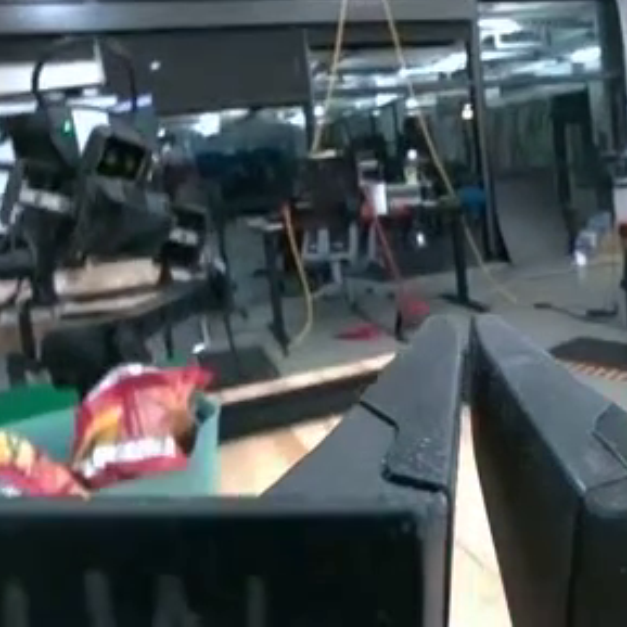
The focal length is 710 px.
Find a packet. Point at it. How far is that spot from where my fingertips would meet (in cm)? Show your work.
Where the fingertips would meet: pixel (475, 356), depth: about 10.9 cm
Packet: pixel (135, 419), depth: about 55.5 cm
Ahead = object depth - fingertip depth = 55.5 - 10.9 = 44.6 cm
Right of the fingertips: about -22.4 cm
Down from the fingertips: about 12.6 cm
Total distance = sqrt(ahead^2 + right^2 + down^2) = sqrt(44.6^2 + (-22.4)^2 + 12.6^2) = 51.5 cm
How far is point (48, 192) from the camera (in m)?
0.575
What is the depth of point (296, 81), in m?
4.826
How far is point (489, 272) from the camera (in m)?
5.157
